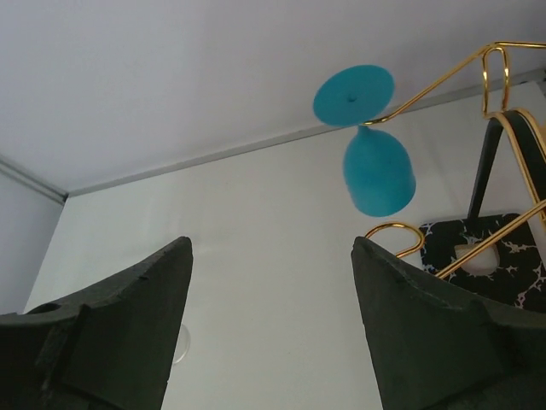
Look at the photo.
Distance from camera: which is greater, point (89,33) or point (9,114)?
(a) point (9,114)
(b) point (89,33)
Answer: a
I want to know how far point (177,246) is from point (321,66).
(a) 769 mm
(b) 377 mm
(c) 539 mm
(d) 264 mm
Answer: c
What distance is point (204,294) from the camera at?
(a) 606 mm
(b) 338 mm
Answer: a
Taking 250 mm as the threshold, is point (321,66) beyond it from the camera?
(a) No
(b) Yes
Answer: b
